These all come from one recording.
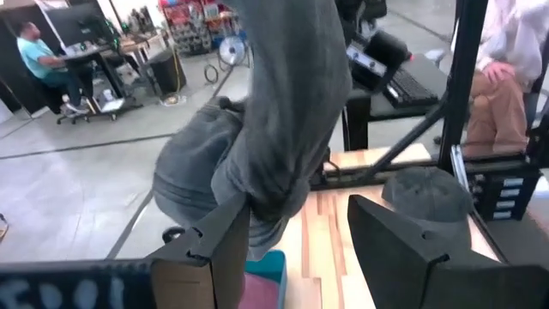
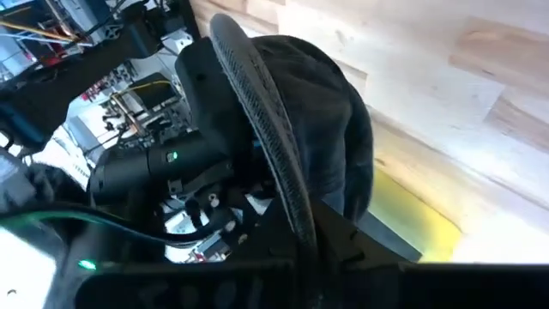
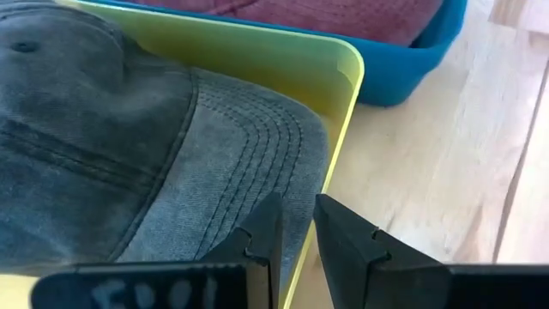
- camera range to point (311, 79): 16cm.
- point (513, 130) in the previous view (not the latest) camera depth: 23cm.
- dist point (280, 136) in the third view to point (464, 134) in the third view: 11cm.
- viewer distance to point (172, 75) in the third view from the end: 453cm.
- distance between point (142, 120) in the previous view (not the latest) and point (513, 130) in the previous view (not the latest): 497cm.
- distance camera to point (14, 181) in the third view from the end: 311cm.
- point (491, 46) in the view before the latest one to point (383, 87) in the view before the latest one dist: 11cm.
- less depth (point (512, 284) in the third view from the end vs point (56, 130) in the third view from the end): Point (512, 284) in the third view from the end.
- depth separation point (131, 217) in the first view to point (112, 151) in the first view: 106cm.
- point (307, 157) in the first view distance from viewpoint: 11cm.
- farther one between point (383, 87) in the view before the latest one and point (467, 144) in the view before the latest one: Point (383, 87) in the view before the latest one.
